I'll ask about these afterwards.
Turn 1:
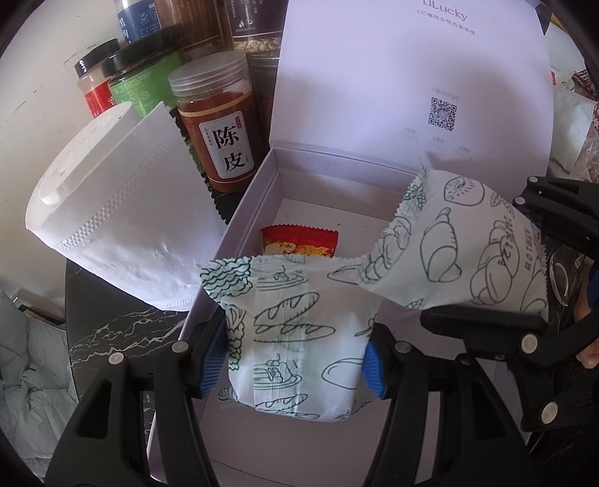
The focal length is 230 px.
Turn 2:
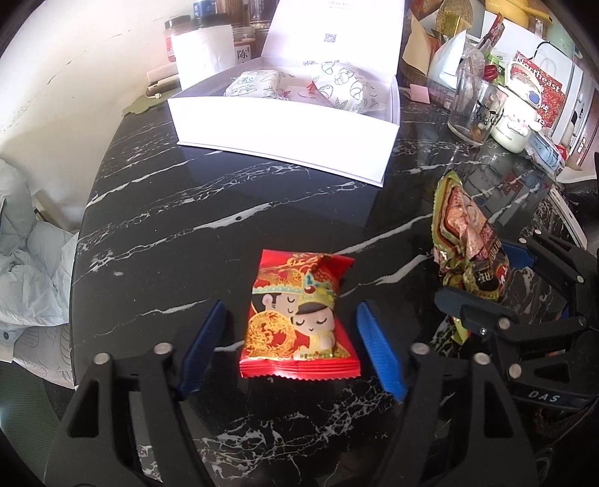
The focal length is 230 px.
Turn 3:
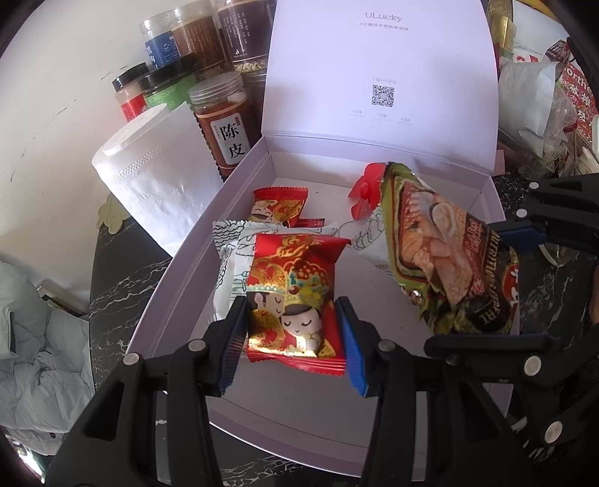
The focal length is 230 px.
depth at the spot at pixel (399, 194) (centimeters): 9
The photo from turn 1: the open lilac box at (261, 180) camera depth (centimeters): 14
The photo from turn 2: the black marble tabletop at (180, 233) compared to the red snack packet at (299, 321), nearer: red snack packet
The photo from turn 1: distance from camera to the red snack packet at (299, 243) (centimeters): 15
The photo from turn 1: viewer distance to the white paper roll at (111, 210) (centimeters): 7
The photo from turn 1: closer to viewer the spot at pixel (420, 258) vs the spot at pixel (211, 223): spot at pixel (420, 258)
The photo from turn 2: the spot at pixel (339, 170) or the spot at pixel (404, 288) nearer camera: spot at pixel (404, 288)
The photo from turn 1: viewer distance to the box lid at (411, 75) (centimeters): 10
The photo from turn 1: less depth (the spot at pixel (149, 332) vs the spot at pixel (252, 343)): spot at pixel (252, 343)
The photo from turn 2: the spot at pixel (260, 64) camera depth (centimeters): 30
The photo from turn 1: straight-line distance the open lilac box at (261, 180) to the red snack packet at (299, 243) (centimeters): 5
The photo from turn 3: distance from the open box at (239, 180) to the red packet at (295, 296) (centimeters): 12
